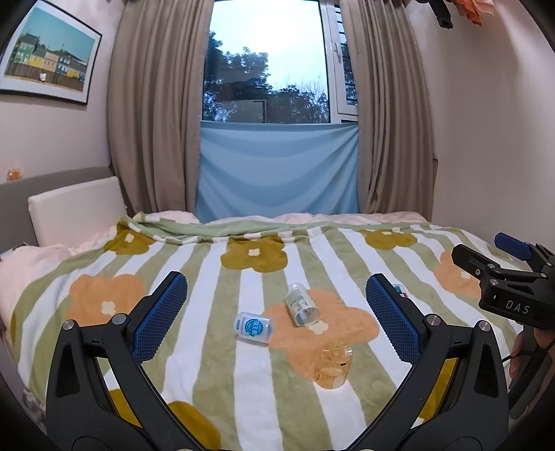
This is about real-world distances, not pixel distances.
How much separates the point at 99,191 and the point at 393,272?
1330mm

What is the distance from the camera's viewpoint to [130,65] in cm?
82.5

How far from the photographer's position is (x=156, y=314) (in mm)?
70

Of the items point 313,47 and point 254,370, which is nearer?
point 254,370

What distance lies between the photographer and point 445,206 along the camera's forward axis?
1.074 m

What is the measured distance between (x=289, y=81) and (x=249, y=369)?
1.449m

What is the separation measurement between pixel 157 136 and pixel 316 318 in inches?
43.07

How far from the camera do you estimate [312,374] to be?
30.9cm

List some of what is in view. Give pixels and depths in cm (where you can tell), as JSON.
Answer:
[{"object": "flowered blanket", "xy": [243, 375], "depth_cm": 30.6}, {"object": "small clear amber cup", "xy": [332, 368]}, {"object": "blue label", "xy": [254, 327], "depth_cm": 38.2}, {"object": "white pillow", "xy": [76, 208]}]

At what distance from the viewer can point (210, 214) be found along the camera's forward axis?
1.325 metres

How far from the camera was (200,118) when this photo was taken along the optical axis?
3.518 ft

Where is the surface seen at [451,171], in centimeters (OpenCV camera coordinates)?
(110.2, -25.7, 99.2)

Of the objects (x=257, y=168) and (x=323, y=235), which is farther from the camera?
(x=257, y=168)

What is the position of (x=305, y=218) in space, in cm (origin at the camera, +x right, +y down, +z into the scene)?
(14.9, 3.2, 108.9)

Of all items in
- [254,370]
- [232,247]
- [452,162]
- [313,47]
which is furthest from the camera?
[313,47]

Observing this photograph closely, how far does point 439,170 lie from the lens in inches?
43.07

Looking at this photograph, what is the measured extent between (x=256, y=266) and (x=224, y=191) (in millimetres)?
730

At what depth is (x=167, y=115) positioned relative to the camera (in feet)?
3.104
